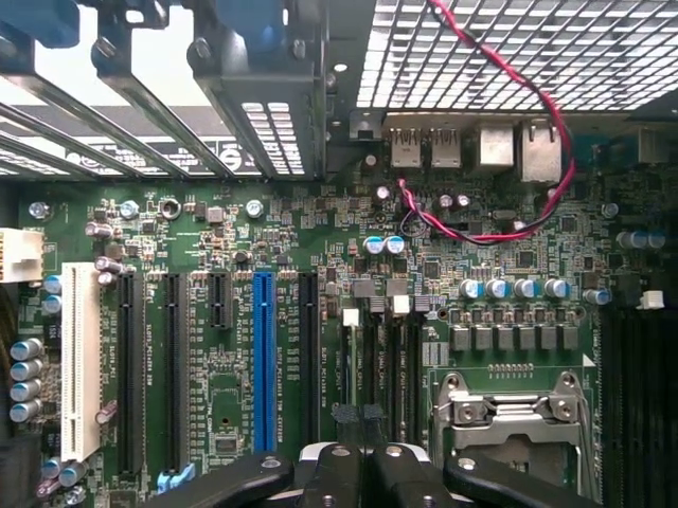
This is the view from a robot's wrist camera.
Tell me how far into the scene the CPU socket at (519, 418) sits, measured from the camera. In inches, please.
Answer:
7.6 inches
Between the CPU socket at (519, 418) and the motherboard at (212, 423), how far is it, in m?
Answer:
0.144 metres
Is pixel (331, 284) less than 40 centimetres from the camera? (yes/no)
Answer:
Yes
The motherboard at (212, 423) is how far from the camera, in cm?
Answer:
19.6 centimetres
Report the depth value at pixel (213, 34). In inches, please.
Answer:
3.4 inches
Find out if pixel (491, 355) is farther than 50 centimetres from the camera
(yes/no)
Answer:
No
